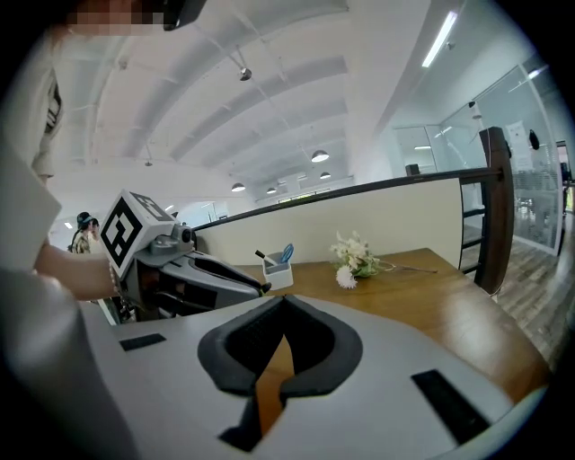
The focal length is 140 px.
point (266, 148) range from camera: 175.0 inches
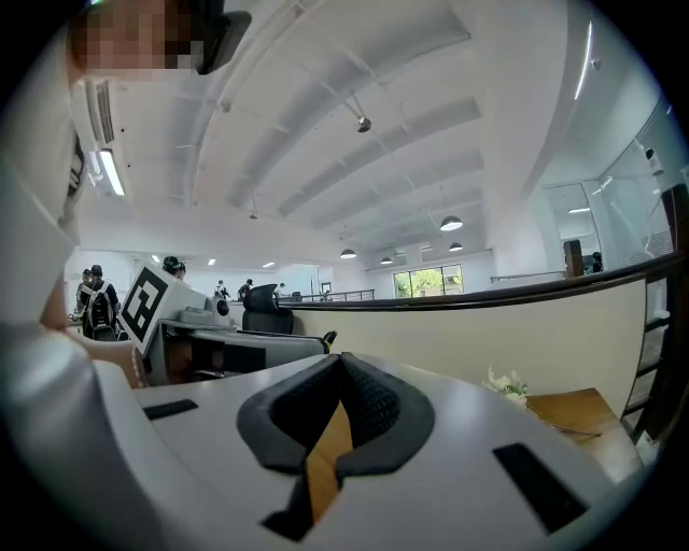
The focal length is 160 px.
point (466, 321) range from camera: 15.6 inches
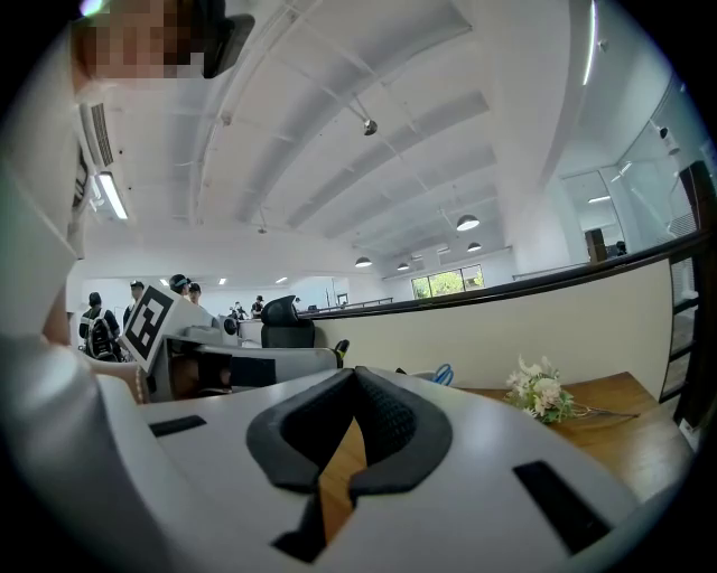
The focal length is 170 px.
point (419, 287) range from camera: 219.9 inches
